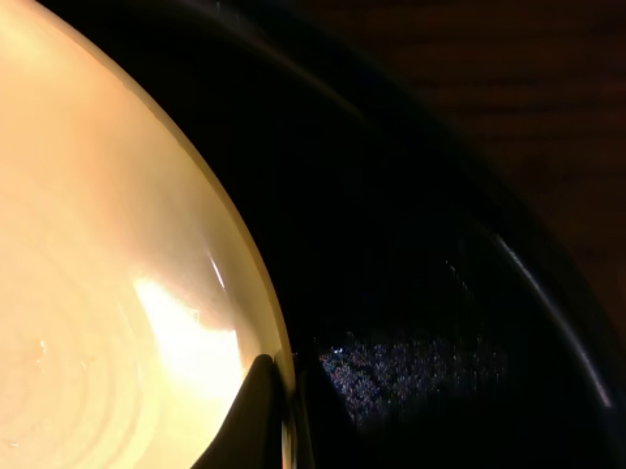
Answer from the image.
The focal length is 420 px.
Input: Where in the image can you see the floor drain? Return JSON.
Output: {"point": null}
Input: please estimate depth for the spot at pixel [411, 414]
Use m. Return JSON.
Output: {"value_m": 0.11}
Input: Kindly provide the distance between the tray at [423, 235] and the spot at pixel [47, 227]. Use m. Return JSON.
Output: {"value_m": 0.09}
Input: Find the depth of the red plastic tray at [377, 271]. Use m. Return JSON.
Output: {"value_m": null}
